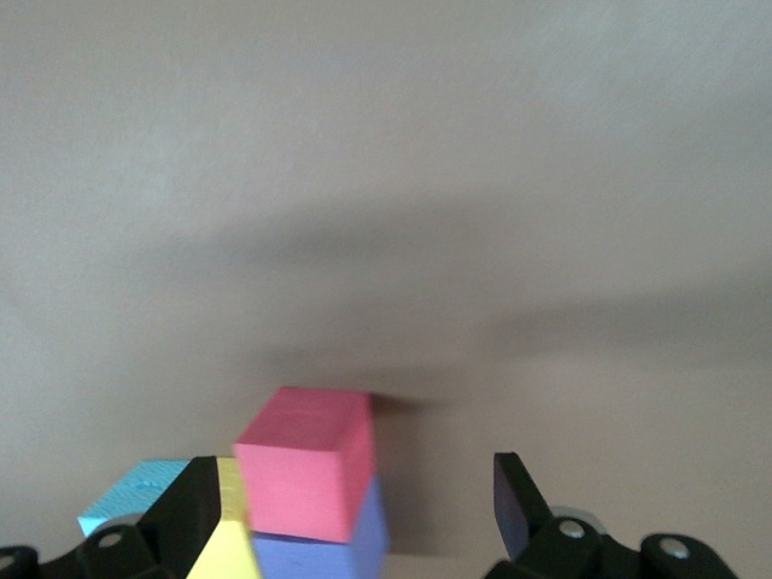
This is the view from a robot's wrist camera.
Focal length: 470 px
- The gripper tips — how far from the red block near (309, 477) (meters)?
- Around 0.087 meters.
